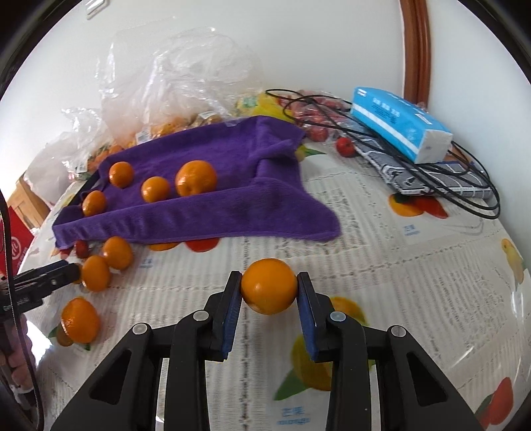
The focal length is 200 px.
breadth of the orange located at x=268, y=281: 29 millimeters
sensor-to-smooth yellow-orange fruit located at x=116, y=252 distance: 149 millimeters
the orange located at x=268, y=281 z-depth: 99 millimeters
the blue tissue pack vs the small red fruit located at x=345, y=149 nearer: the blue tissue pack
